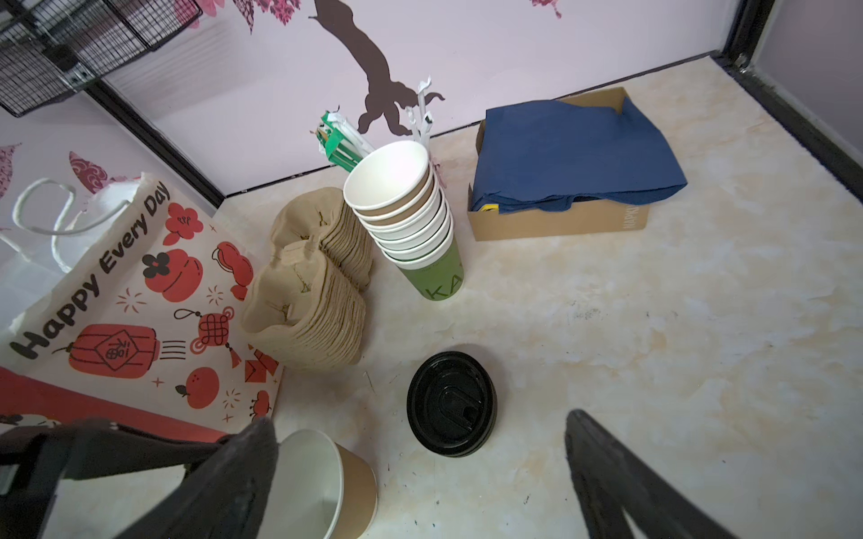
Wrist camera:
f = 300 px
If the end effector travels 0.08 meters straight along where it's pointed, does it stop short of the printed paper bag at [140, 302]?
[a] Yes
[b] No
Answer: [a] Yes
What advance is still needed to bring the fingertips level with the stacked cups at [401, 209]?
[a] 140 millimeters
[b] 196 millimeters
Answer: [b] 196 millimeters
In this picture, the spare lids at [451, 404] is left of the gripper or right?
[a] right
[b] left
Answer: [a] right
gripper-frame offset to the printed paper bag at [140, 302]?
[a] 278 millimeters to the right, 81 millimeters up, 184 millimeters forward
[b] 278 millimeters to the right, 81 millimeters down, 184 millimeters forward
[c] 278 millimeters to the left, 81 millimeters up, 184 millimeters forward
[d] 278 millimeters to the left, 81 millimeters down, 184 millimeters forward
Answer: [d] 278 millimeters to the left, 81 millimeters down, 184 millimeters forward
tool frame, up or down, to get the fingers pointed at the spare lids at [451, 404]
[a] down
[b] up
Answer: [a] down
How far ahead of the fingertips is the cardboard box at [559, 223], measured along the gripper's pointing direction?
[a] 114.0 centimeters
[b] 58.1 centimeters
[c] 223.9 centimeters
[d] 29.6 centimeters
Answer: [d] 29.6 centimeters
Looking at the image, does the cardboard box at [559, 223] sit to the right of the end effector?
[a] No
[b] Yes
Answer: [b] Yes
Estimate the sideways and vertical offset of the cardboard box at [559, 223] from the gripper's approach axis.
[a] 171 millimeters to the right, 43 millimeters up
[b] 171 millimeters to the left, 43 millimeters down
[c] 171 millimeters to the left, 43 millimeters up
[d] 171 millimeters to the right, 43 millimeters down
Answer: [d] 171 millimeters to the right, 43 millimeters down
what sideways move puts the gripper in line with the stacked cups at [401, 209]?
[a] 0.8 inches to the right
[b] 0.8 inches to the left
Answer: [b] 0.8 inches to the left
